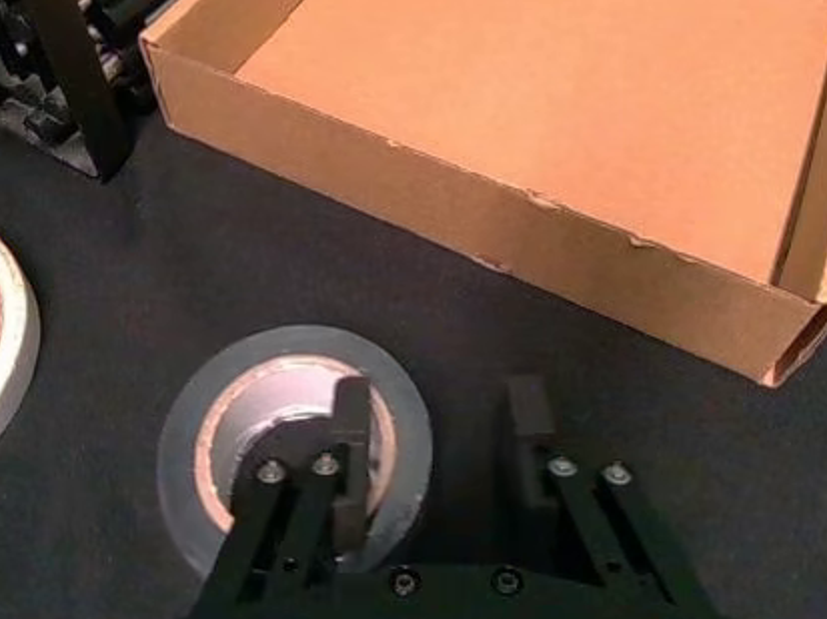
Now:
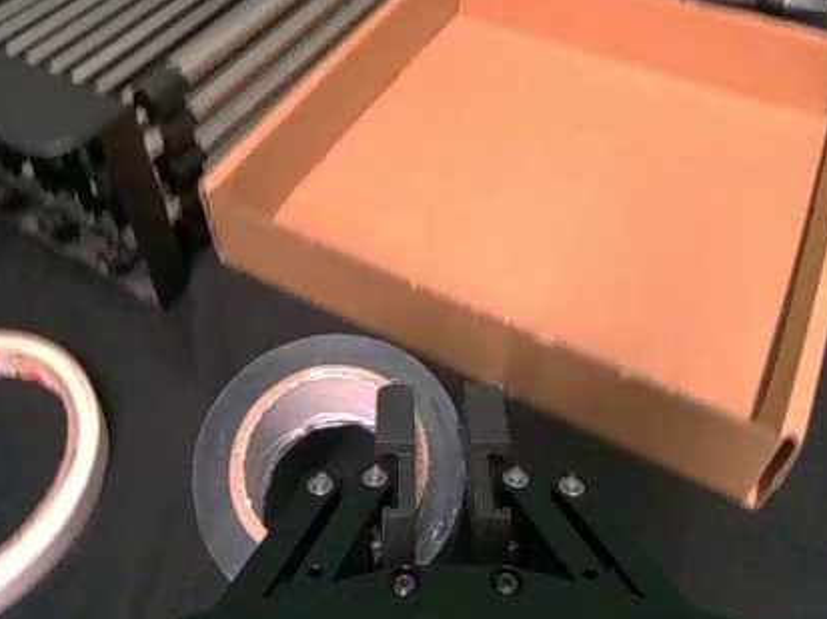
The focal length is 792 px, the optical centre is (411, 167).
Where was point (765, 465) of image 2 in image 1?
[791, 340]
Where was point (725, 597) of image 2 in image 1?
[741, 484]
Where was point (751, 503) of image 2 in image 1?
[770, 382]
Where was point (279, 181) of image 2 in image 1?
[234, 40]
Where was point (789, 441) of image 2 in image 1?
[825, 310]
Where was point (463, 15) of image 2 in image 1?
out of view
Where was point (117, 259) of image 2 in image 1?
[45, 124]
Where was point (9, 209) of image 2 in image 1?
out of view
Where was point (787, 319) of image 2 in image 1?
[807, 188]
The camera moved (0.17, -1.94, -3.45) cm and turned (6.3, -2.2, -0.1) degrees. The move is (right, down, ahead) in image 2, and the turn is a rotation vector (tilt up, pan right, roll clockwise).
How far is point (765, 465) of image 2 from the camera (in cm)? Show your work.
In image 1: (791, 340)
Lens distortion: small
Corrected for the turn = (791, 340) rotated by (-6.3, 2.2, 0.1) degrees = (841, 439)
Parallax in x = 841 - 765 = 76 px
Pixels from centre = 841 - 411 = 430 px
Depth = (focal length * move right - pixels from centre * move ahead) / parallax = (792 * 0.17 - 430 * (-3.45)) / 76 = (134.64 - (-1483.5)) / 76 = 1618.14 / 76 = 21.3 cm
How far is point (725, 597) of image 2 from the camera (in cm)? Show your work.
In image 1: (741, 484)
Lens distortion: small
Corrected for the turn = (741, 484) rotated by (-6.3, 2.2, 0.1) degrees = (795, 598)
Parallax in x = 795 - 725 = 70 px
Pixels from centre = 795 - 411 = 384 px
Depth = (focal length * move right - pixels from centre * move ahead) / parallax = (792 * 0.17 - 384 * (-3.45)) / 70 = (134.64 - (-1324.8)) / 70 = 1459.44 / 70 = 20.8 cm
